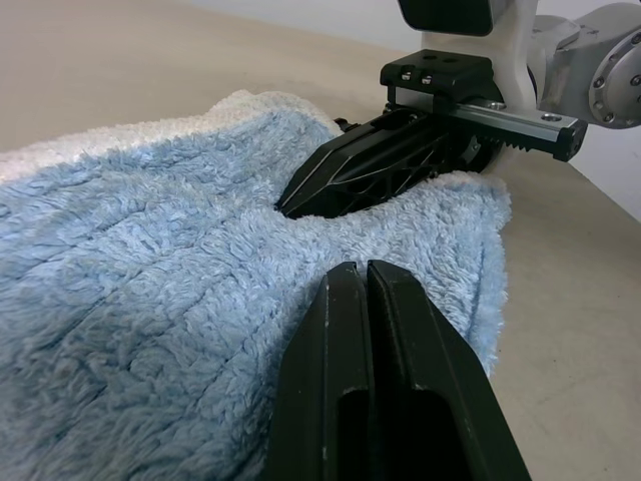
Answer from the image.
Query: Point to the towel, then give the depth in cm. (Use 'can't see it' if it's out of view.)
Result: (x=150, y=262), 9 centimeters
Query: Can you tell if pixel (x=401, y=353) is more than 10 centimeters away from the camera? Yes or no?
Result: No.
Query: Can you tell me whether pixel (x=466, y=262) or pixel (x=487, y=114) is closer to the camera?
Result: Pixel (x=466, y=262) is in front.
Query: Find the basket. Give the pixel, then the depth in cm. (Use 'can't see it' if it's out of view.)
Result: can't see it
